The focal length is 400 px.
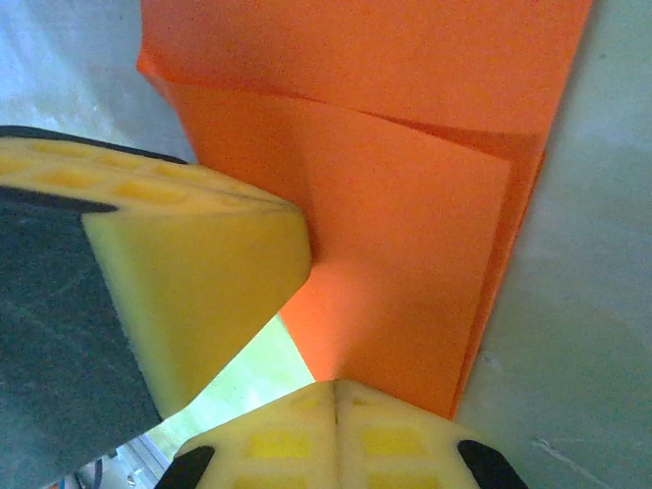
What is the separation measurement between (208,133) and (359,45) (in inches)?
1.84

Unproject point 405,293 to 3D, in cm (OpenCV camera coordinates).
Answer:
(1.4, 0.9, 7.1)

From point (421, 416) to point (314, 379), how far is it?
0.118 ft

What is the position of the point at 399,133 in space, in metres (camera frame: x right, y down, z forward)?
(0.011, -0.017, 0.062)

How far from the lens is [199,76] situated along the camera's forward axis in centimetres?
9.1

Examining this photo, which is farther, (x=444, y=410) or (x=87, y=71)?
(x=87, y=71)

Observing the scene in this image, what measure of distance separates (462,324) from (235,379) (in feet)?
0.300

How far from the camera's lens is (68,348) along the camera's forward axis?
5.6 centimetres

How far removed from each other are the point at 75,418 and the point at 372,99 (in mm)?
68

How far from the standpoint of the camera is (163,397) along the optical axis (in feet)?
0.203

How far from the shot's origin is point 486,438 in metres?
0.069

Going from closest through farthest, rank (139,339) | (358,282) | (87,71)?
(139,339), (358,282), (87,71)

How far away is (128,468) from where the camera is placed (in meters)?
0.316

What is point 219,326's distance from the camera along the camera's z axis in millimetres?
67

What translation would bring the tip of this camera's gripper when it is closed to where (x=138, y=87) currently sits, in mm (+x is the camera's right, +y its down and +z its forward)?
(-57, -82, 20)

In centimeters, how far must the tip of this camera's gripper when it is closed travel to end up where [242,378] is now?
4.7

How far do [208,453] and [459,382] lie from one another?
0.044m

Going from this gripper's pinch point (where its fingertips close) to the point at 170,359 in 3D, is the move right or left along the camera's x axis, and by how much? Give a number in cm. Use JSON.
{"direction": "left", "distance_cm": 2.6}

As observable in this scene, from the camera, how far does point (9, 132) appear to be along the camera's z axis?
0.286 feet

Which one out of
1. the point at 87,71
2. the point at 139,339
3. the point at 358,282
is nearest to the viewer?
the point at 139,339

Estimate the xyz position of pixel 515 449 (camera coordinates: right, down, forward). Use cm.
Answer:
(3.2, 3.5, 6.7)

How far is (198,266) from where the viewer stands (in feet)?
0.202

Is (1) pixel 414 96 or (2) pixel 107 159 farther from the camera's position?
(2) pixel 107 159

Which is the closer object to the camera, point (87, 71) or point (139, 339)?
point (139, 339)

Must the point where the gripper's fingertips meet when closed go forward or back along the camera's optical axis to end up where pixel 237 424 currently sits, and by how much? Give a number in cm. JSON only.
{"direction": "back", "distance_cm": 2.2}

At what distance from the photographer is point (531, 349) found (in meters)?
0.059

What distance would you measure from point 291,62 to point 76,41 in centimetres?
10.3
